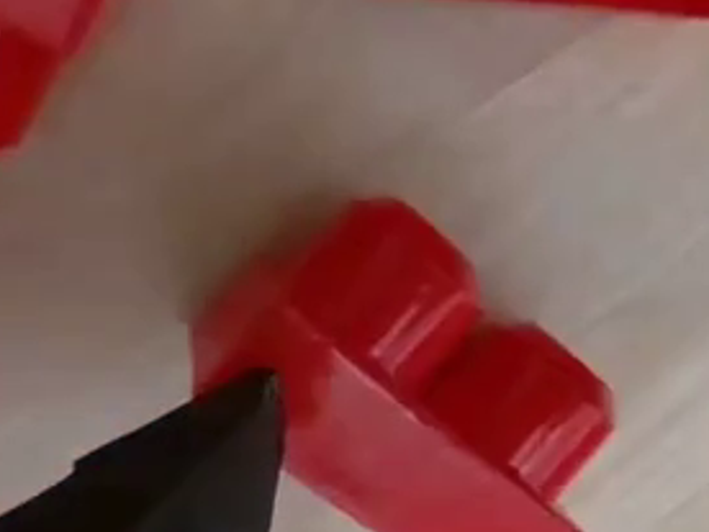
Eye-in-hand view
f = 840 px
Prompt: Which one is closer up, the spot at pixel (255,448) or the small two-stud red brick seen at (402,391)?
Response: Looks like the spot at pixel (255,448).

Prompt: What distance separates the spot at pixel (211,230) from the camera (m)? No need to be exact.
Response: 0.13m or so.

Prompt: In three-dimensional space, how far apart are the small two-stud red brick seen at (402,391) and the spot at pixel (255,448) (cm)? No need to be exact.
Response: Somewhere around 3cm.

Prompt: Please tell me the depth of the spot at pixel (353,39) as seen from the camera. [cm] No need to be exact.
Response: 13cm or so.

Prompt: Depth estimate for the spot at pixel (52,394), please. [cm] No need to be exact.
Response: The depth is 13cm.

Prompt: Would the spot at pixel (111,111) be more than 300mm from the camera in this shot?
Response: No

